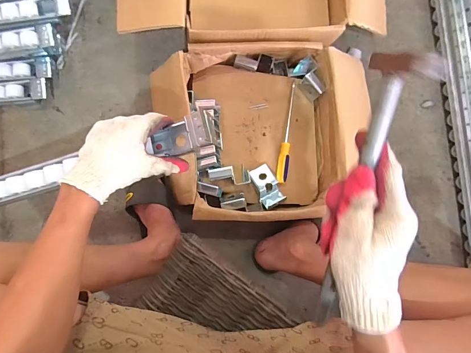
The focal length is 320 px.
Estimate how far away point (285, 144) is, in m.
0.651
